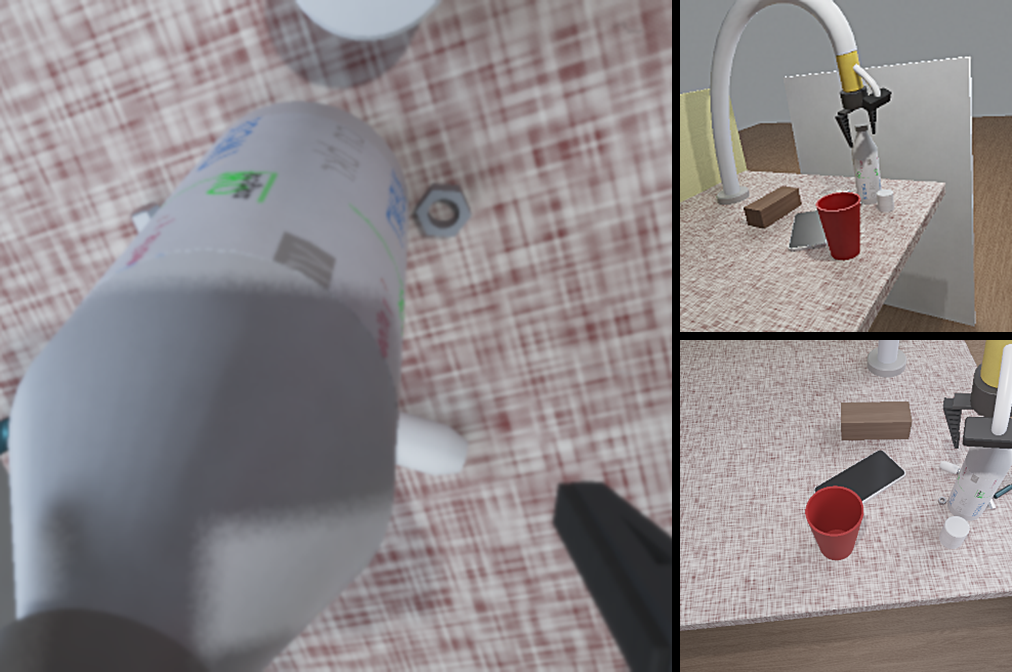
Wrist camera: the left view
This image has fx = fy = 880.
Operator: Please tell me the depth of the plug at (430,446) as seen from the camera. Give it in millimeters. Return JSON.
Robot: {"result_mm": 267}
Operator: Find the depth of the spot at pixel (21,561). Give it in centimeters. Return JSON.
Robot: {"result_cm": 10.7}
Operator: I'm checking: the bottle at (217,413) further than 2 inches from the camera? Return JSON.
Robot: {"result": true}
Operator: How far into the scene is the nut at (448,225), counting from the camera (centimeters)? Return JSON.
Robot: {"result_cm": 24.6}
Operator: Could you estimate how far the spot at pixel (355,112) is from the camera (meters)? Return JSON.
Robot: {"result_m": 0.239}
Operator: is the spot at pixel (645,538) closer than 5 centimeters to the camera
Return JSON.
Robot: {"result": false}
